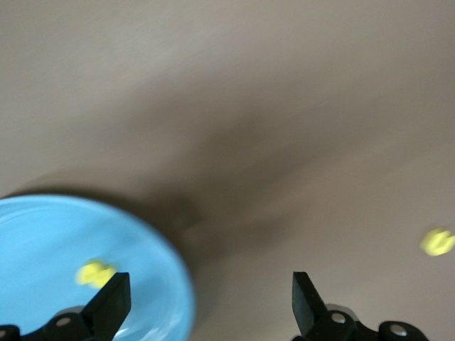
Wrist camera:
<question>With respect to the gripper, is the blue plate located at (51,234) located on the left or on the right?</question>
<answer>left</answer>
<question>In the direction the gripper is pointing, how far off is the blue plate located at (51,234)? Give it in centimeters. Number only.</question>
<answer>4.5</answer>
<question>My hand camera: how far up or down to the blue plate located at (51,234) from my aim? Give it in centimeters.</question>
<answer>1.2 up</answer>
